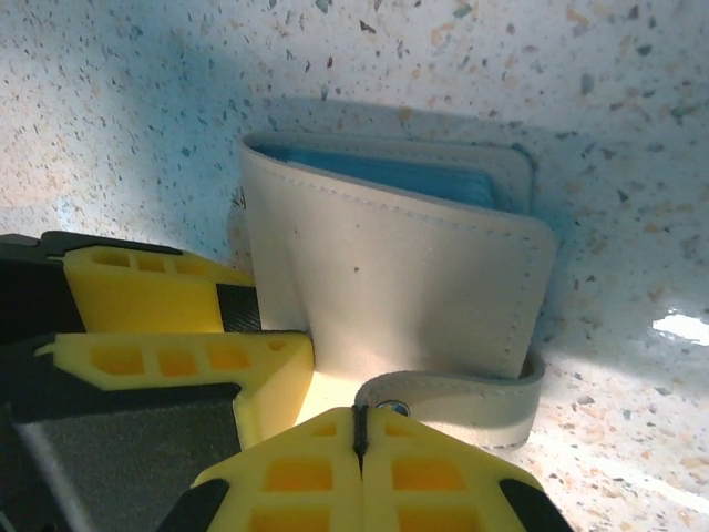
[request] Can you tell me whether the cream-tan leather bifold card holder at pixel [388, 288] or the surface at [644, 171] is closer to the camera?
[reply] The surface at [644, 171].
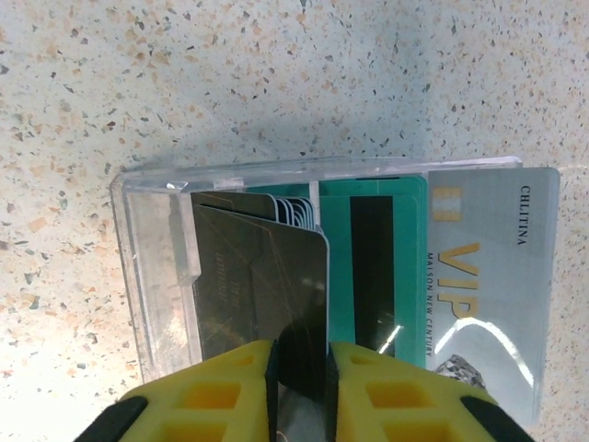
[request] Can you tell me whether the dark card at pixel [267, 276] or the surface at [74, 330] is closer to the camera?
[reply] The dark card at pixel [267, 276].
